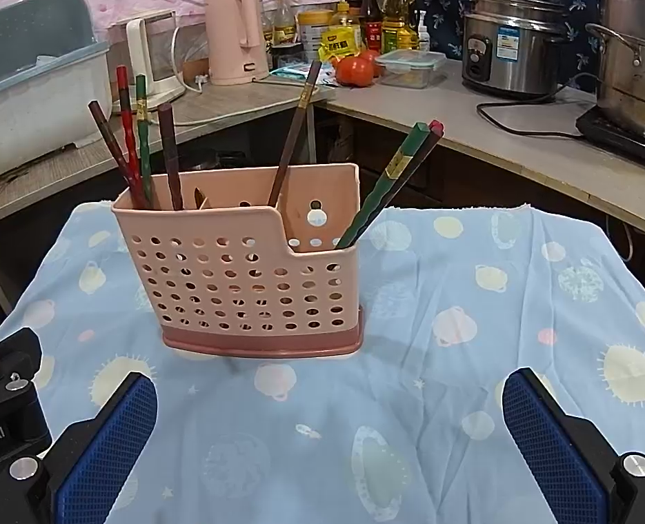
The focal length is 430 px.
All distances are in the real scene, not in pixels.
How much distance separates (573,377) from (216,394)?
0.974 ft

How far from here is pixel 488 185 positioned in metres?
0.74

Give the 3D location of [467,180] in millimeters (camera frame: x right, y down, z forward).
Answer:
(281, -159, 789)

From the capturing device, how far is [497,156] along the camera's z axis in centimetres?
61.7

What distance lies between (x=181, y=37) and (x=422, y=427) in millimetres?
1055

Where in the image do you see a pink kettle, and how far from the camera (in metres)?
[234, 33], 0.890 metres

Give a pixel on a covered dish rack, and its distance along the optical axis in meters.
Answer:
(10, 105), 0.553 meters

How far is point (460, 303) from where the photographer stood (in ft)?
1.29

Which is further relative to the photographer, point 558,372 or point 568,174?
point 568,174

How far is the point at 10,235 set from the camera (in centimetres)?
61.4

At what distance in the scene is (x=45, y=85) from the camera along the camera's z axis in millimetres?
578

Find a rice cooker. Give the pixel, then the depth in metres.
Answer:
(514,50), 0.789 metres

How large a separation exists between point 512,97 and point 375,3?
51.5cm

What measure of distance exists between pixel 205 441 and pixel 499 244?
36.3 centimetres

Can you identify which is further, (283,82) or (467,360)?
(283,82)

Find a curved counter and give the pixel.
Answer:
(511, 151)

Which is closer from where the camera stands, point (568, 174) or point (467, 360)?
point (467, 360)

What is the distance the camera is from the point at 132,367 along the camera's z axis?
0.36 m

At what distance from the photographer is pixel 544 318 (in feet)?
1.18

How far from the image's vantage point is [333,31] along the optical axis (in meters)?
1.01

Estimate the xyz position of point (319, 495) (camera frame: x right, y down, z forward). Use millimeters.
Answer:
(-2, 157, 259)
